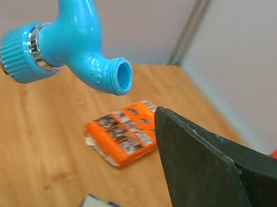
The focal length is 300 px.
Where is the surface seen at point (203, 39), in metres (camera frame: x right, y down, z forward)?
(0.169, -0.172, 0.853)

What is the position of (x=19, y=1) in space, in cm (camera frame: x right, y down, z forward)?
(-26.3, -22.8, 62.5)

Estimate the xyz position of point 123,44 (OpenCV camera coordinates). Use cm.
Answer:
(-4.1, -16.1, 82.8)

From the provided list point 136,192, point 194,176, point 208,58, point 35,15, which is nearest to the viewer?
point 194,176

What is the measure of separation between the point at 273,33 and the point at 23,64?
2.068 feet

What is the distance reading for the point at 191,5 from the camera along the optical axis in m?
0.837

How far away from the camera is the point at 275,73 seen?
69.0cm

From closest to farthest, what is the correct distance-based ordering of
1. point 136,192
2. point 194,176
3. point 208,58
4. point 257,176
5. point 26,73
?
point 257,176
point 194,176
point 26,73
point 136,192
point 208,58

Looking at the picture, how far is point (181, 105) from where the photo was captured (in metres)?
0.751

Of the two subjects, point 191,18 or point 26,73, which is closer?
point 26,73

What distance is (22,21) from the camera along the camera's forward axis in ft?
2.159

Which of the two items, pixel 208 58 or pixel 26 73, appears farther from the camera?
pixel 208 58

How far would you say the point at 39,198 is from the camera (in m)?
0.437

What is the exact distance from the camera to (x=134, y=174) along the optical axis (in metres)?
0.541

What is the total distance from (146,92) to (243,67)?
22.5 cm

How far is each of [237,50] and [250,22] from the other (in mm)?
69

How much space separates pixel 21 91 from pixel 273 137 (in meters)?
0.528

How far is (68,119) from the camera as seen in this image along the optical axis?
22.92 inches

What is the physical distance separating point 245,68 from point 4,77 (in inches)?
21.31

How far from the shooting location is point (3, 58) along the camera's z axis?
176 mm

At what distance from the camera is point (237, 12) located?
0.759 metres

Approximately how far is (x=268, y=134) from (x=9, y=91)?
545 millimetres

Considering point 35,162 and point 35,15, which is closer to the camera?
point 35,162
